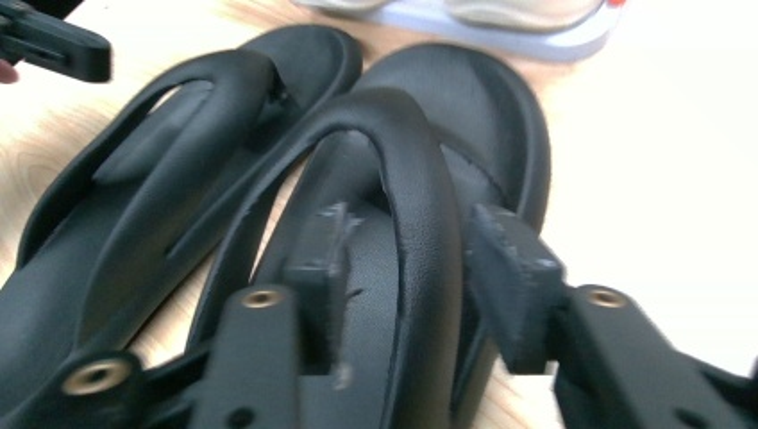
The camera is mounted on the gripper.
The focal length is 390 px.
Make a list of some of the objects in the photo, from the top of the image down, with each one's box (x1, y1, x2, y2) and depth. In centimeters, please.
1. black flip-flop: [0, 25, 361, 416], 17.2 cm
2. black flip-flop: [190, 45, 549, 427], 9.5 cm

